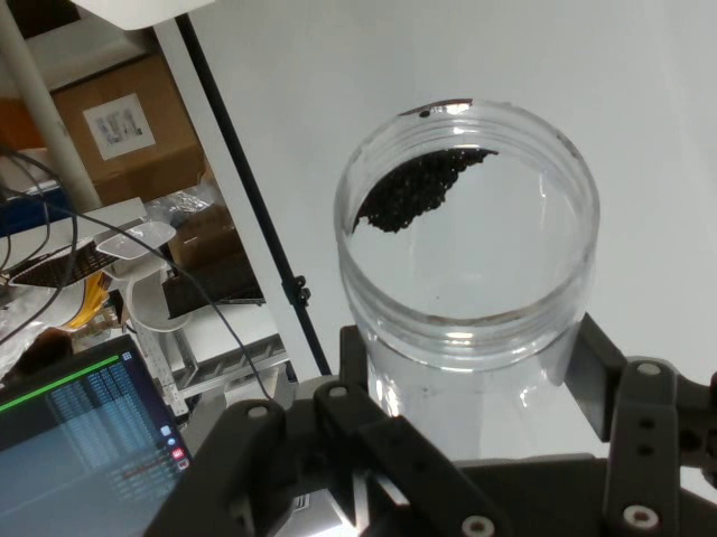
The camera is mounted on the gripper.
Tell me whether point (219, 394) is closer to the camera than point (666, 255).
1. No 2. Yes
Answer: 1.
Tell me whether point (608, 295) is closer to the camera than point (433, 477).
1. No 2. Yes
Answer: 1.
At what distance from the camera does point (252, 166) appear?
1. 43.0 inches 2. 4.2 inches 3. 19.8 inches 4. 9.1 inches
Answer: 1.
